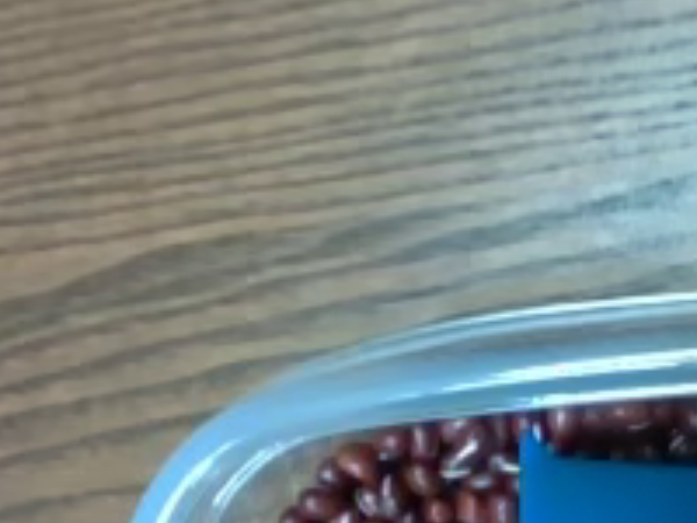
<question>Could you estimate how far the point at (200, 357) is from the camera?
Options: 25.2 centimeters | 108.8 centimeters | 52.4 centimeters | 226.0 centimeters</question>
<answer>25.2 centimeters</answer>
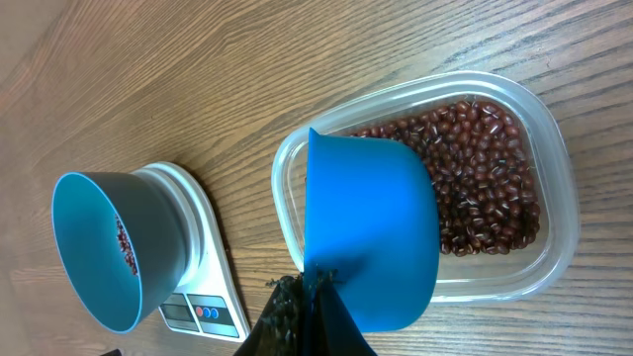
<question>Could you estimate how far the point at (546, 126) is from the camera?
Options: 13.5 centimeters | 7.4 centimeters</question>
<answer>13.5 centimeters</answer>
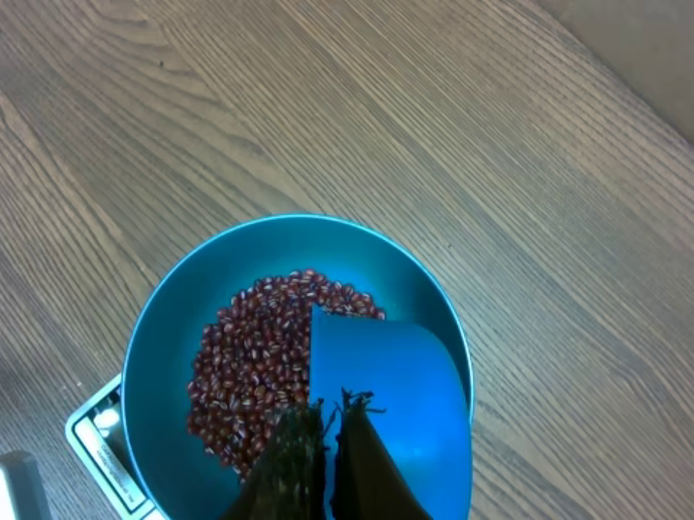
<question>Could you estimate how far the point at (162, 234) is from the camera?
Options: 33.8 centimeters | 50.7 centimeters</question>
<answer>33.8 centimeters</answer>
